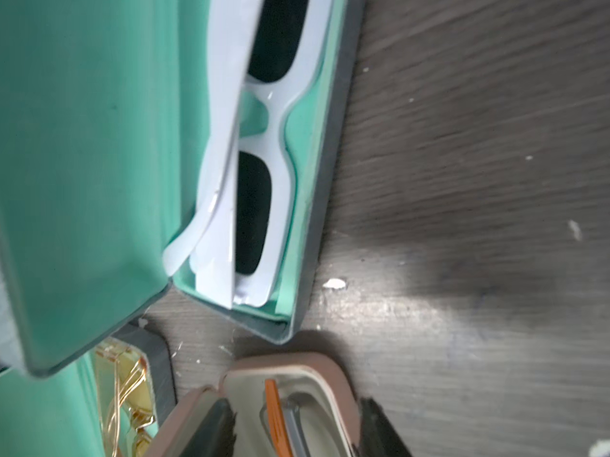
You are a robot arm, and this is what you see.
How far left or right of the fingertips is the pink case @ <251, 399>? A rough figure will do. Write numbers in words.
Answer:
Left three centimetres
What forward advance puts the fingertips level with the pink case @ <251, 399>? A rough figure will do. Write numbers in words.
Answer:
Five centimetres
